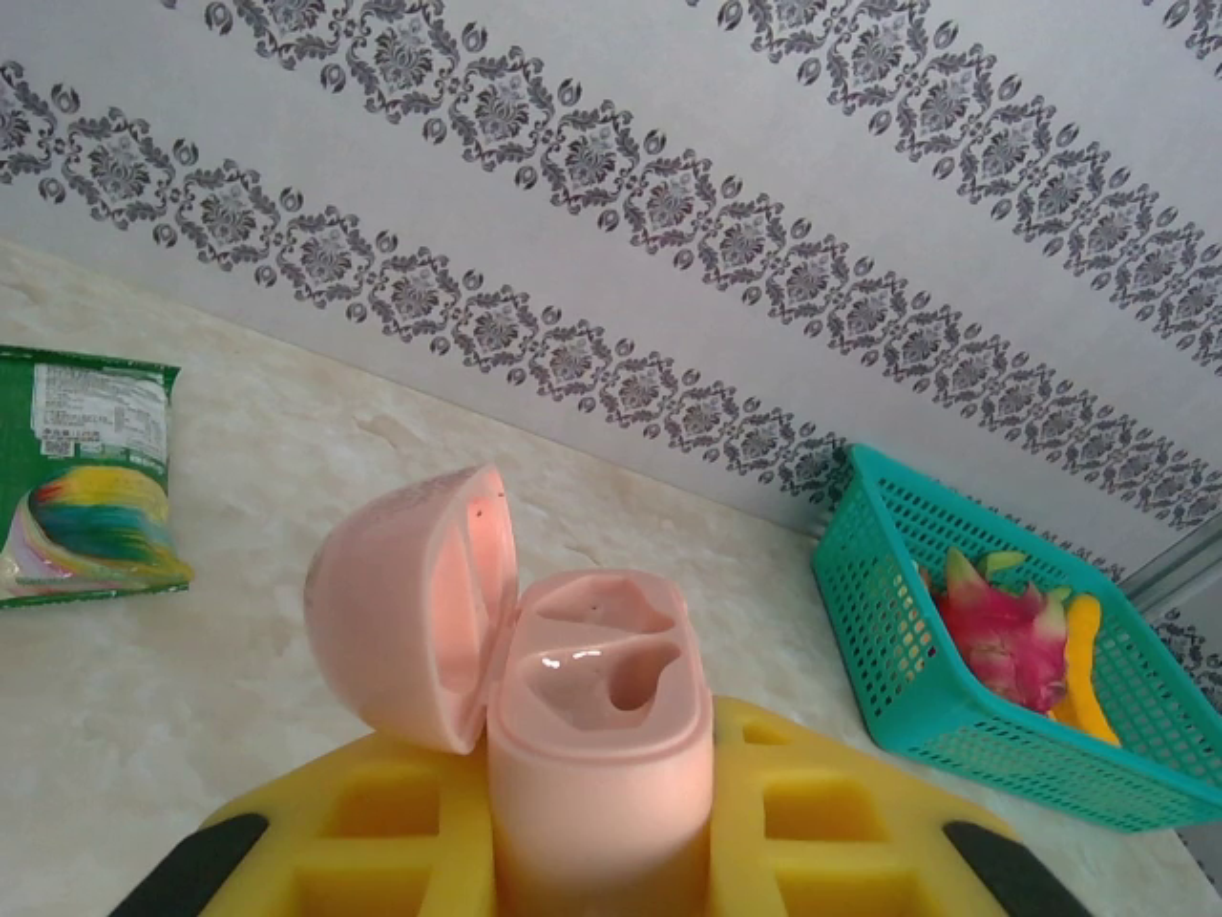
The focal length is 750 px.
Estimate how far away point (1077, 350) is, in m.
0.604
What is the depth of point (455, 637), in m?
0.068
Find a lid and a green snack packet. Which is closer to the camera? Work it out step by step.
Lid: at (413, 577), depth ≈ 6.4 cm
Green snack packet: at (83, 419), depth ≈ 34.8 cm
Depths: 6.4 < 34.8
Closer to the camera: lid
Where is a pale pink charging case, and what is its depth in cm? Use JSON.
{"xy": [583, 677], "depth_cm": 7.2}
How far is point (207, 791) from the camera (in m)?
0.290
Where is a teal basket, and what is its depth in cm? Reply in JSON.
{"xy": [927, 707], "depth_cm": 48.3}
